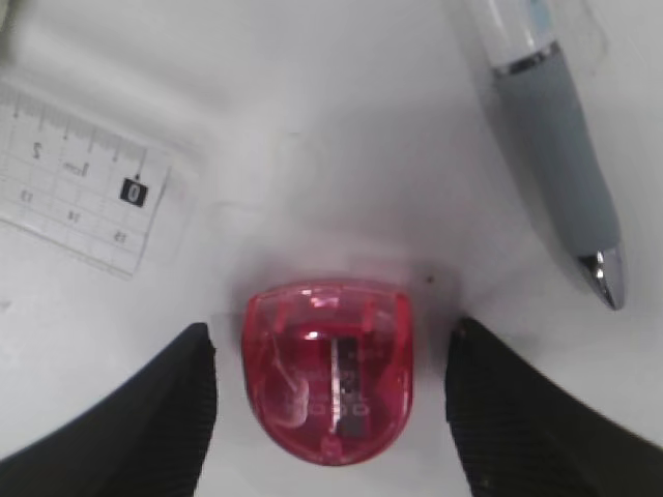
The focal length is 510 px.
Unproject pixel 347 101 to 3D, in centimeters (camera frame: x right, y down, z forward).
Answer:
(0.3, -2.6, 10.2)

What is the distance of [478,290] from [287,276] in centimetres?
4.4

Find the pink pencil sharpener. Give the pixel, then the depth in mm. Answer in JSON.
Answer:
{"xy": [328, 371], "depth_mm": 109}

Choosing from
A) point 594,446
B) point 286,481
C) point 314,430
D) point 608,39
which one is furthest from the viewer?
point 286,481

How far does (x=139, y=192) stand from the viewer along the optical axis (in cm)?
11.3

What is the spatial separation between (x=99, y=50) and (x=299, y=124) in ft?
0.14

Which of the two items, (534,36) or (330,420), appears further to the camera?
(330,420)

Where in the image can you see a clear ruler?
(78, 186)

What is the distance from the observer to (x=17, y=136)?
11.1 centimetres

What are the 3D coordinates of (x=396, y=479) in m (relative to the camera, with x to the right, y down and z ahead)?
(0.017, 0.069, 0.140)

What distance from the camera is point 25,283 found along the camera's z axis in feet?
0.42

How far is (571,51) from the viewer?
0.09 m

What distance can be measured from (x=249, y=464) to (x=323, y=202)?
82 millimetres

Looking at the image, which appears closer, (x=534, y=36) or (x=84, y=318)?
(x=534, y=36)

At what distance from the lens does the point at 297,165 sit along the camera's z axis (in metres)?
0.11

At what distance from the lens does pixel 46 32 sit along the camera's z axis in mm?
103

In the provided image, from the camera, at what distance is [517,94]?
91mm

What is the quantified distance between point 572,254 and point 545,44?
42 mm

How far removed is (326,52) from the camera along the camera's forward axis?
0.323 ft
